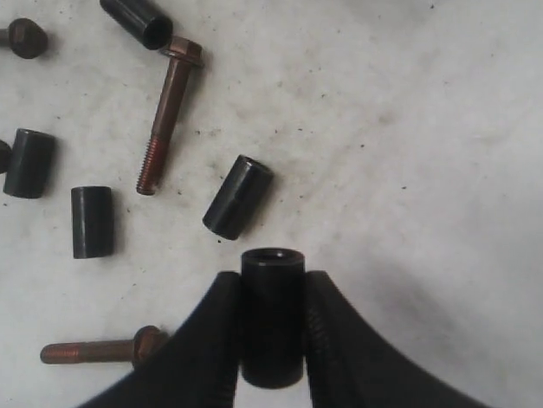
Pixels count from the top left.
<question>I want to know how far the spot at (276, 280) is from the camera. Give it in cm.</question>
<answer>10.7 cm</answer>
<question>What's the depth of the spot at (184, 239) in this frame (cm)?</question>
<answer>20.0 cm</answer>
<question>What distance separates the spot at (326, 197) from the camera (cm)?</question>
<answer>17.8 cm</answer>
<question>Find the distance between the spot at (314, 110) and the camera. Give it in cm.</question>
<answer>17.9 cm</answer>
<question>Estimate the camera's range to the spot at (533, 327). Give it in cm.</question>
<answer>15.4 cm</answer>
